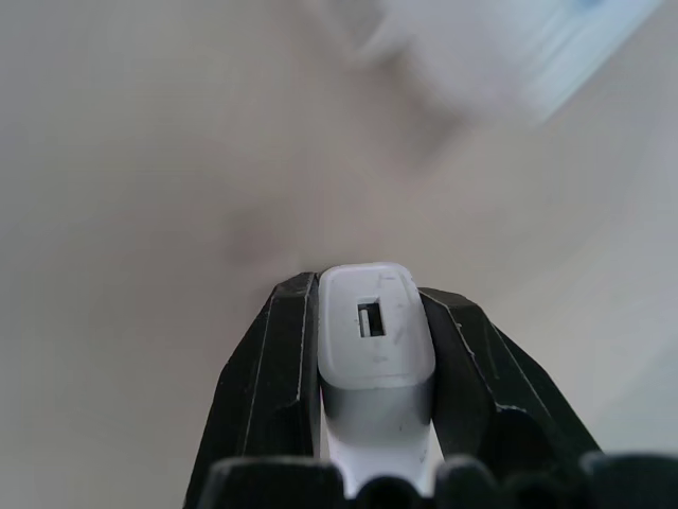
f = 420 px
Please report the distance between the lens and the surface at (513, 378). 6.4 cm
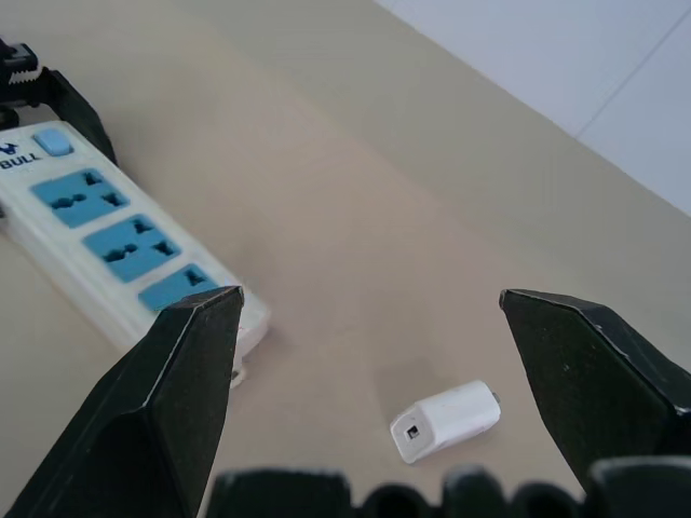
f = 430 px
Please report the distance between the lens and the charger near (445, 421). 22.4 cm
